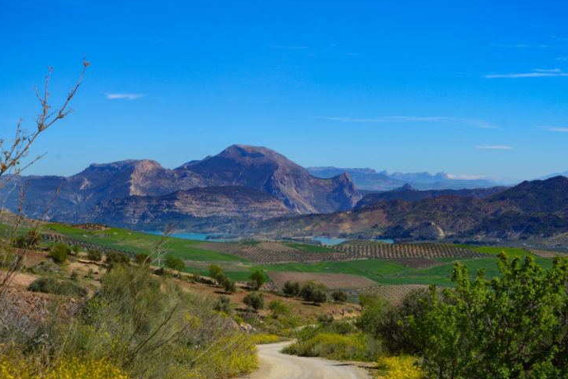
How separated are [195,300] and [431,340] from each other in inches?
507

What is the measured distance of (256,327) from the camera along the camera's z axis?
1515 inches

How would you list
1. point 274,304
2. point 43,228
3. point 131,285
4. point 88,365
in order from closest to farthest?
1. point 43,228
2. point 88,365
3. point 131,285
4. point 274,304

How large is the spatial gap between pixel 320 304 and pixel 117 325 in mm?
50420

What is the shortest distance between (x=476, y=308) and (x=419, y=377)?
11.2ft

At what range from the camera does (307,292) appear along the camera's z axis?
196ft

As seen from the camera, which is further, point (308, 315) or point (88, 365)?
point (308, 315)

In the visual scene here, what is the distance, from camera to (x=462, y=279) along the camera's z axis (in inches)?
402

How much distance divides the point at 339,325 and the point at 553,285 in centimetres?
2636

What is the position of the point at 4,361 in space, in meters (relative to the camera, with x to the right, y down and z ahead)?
(-4.21, 2.59, 7.26)

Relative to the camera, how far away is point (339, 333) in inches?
1260

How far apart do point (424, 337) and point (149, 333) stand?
239 inches

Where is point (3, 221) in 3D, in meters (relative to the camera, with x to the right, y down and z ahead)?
(-2.51, 0.29, 4.27)

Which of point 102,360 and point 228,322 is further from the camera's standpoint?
point 228,322

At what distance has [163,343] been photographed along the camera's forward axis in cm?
934

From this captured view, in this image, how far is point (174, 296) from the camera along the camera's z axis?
14.9 meters

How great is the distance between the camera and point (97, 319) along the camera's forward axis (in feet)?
34.8

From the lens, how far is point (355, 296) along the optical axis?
259 feet

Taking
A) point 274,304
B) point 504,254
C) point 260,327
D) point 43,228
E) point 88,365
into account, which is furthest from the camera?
point 274,304

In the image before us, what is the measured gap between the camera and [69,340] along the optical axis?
8995 millimetres

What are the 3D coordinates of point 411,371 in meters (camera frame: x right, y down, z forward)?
(3.71, 5.32, 14.33)

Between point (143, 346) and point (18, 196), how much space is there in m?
6.37

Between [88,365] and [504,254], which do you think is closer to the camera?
[88,365]
